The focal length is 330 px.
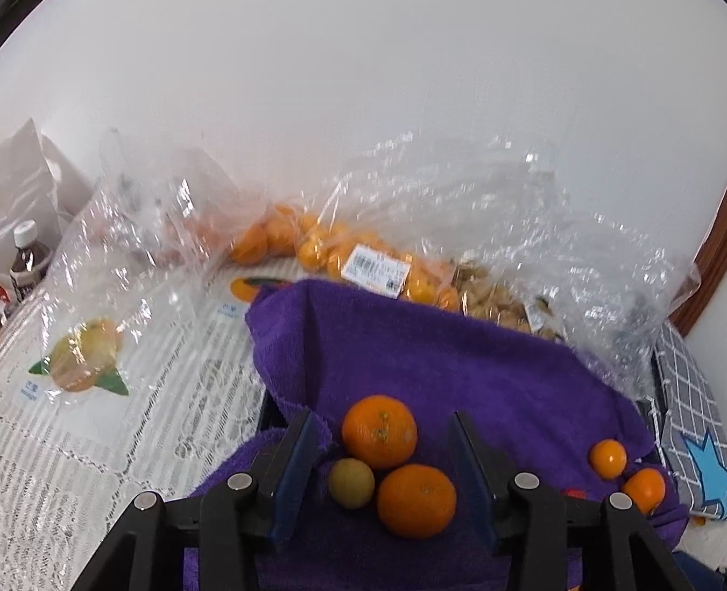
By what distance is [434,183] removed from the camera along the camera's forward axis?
336 mm

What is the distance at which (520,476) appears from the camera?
0.069 metres

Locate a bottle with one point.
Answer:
(28, 261)

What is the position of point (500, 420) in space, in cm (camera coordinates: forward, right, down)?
(22.2, 10.4, 9.3)

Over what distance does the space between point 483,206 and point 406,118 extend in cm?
13.5

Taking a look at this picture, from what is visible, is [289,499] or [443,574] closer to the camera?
[289,499]

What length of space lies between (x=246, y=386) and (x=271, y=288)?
10.2cm

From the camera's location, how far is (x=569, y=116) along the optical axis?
32.5 cm

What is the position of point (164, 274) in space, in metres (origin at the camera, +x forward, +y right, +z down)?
(0.205, -0.141, -0.018)

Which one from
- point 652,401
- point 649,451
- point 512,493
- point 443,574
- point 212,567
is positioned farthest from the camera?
point 652,401

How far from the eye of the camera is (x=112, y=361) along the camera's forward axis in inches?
6.70

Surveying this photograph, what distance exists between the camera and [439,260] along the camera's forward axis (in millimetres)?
337

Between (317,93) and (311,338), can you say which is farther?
(317,93)

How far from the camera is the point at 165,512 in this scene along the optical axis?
2.41 inches

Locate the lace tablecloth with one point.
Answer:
(65, 444)

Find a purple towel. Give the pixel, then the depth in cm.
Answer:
(442, 347), 26.2 cm

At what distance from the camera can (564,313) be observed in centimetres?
29.9

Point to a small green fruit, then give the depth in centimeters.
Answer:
(352, 483), 13.7 centimeters

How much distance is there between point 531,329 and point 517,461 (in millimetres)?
156

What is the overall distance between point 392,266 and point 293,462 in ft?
0.800

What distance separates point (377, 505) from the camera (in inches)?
5.34
